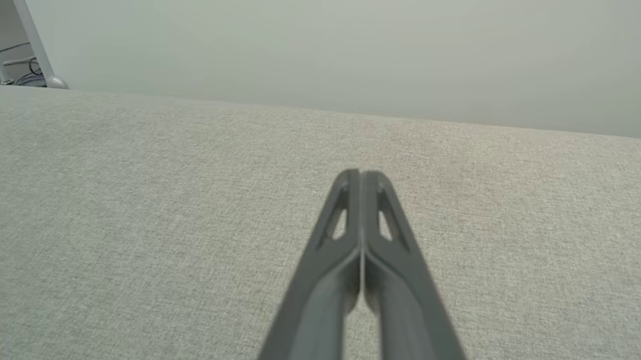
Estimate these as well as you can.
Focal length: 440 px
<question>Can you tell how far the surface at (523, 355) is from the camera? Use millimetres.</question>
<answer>The depth is 228 millimetres.</answer>
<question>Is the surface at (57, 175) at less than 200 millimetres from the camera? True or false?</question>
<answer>False</answer>
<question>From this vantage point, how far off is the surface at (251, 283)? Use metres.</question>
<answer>The camera is 0.270 metres from the surface at (251, 283).</answer>
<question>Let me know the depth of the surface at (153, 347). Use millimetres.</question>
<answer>Close to 242 millimetres.</answer>
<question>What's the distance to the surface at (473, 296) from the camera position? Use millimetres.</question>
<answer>Somewhere near 256 millimetres.</answer>
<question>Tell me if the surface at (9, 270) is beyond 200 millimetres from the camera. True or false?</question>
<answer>True</answer>
